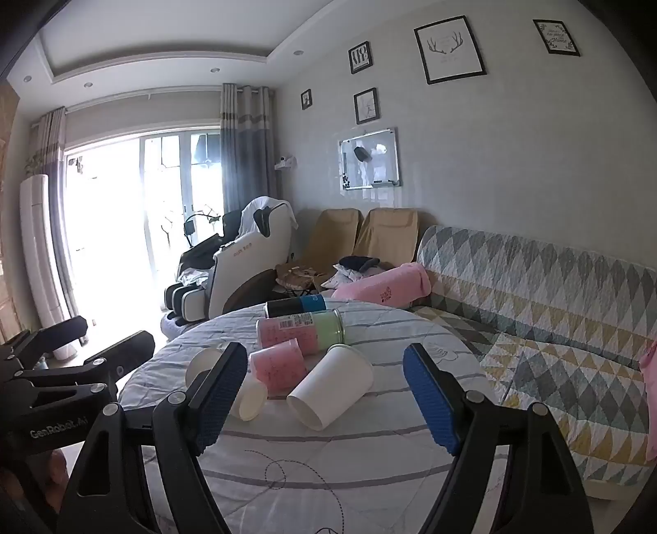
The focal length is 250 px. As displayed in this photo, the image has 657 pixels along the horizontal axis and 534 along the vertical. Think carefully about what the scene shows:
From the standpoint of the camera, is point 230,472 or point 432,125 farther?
point 432,125

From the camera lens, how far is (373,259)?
5.302 ft

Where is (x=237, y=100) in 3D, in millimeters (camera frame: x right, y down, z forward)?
(-991, -2063, 2212)

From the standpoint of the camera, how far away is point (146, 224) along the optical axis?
6.981 ft

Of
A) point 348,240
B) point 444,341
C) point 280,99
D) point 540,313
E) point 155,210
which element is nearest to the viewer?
point 444,341

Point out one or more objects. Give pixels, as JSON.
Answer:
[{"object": "patterned sofa", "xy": [554, 296]}]

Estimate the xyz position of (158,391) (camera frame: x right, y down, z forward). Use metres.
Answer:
(-0.243, 0.160, 0.287)

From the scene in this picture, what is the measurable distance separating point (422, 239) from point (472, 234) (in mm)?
303

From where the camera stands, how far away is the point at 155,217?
2190 mm

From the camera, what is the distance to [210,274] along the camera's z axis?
5.299 feet

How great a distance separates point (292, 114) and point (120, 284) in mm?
2564

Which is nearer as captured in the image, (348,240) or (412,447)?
(412,447)

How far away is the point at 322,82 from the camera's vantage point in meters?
1.842

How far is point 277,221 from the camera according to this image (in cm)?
208.1

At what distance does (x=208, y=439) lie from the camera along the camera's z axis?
66 mm

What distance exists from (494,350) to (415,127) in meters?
1.380

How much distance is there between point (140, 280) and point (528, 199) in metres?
3.258

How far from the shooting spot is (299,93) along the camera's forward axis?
212.2cm
